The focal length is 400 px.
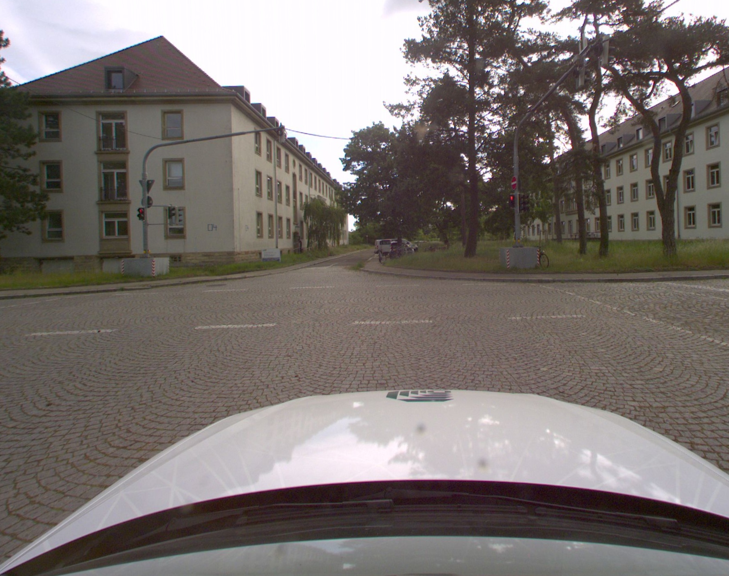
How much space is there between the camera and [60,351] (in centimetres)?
683

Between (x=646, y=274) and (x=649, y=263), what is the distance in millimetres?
2042

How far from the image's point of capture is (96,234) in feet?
99.0

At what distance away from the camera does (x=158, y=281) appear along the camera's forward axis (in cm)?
1974

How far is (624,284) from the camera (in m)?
12.1

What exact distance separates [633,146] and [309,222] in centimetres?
4090

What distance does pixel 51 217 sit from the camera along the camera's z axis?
1226 inches

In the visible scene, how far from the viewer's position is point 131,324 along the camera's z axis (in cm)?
877

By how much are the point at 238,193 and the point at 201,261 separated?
5.51 m

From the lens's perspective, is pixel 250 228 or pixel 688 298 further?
pixel 250 228

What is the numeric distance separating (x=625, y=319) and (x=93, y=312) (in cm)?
1181

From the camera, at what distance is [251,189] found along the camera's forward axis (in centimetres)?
3241

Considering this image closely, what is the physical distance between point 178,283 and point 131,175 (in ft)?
50.3

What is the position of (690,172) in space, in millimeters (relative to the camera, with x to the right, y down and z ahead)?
(31657, -10874, 33856)

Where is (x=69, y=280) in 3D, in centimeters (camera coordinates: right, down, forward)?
(-1247, -44, 1879)

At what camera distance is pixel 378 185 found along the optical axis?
1527 inches

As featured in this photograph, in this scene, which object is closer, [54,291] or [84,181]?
[54,291]

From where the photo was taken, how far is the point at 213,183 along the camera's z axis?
29004 mm

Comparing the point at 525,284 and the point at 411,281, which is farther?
the point at 411,281

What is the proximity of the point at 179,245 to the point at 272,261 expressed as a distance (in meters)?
7.04

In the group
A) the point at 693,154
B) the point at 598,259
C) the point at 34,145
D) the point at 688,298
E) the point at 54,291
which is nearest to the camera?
the point at 688,298

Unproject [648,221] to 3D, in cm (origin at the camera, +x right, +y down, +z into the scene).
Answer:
(3200, -723, 4044)

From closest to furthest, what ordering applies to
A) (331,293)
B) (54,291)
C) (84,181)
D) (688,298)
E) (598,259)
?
1. (688,298)
2. (331,293)
3. (54,291)
4. (598,259)
5. (84,181)
